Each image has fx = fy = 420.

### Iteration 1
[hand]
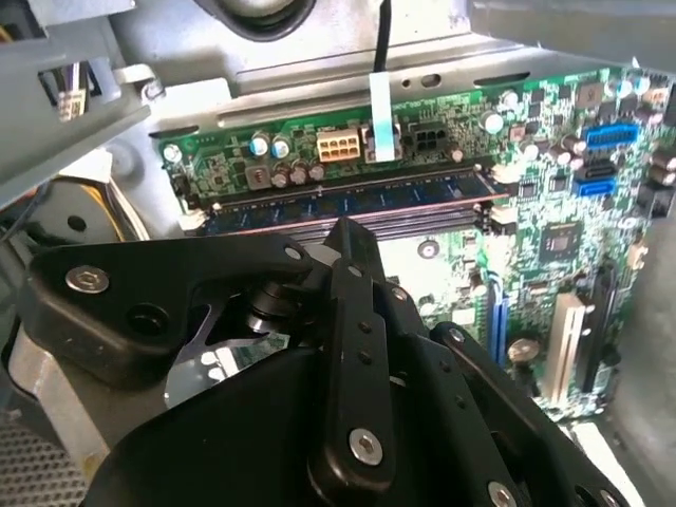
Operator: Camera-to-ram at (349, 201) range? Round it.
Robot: 19 centimeters.

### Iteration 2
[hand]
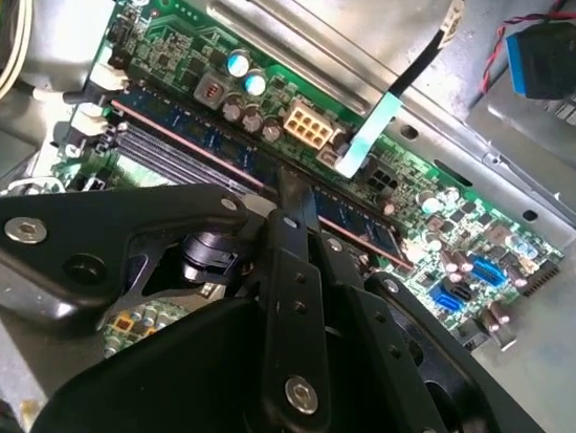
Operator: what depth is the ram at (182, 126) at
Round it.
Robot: 15 centimeters.
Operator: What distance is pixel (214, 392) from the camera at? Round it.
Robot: 7 centimeters.
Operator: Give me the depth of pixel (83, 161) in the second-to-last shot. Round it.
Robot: 17 centimeters.
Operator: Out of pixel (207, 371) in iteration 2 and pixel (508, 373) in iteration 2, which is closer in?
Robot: Pixel (207, 371) in iteration 2.
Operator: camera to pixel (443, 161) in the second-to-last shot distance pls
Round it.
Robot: 20 centimeters.
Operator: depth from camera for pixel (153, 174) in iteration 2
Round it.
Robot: 19 centimeters.
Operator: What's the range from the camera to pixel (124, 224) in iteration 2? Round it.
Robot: 8 centimeters.
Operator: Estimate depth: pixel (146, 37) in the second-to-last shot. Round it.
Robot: 18 centimeters.
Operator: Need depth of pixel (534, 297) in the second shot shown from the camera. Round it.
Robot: 23 centimeters.
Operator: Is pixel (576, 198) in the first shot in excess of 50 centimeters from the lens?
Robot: No.
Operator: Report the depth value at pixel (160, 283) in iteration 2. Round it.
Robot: 10 centimeters.
